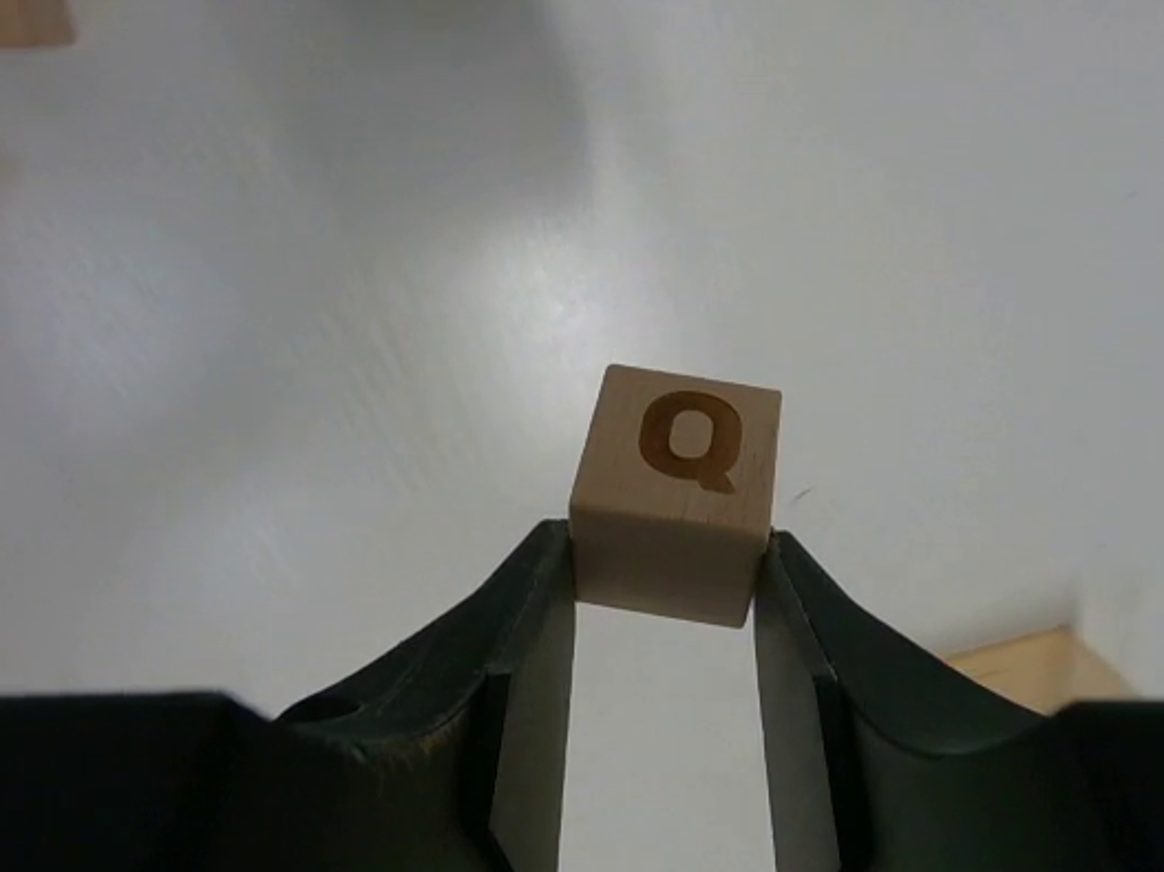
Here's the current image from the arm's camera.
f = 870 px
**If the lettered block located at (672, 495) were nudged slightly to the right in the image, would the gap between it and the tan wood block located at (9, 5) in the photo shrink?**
No.

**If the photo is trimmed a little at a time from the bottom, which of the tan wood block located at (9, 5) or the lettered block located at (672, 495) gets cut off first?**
The lettered block.

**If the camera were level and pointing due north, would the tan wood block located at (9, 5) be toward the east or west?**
West.

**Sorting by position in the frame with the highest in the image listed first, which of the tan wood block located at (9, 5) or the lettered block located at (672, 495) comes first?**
The tan wood block.

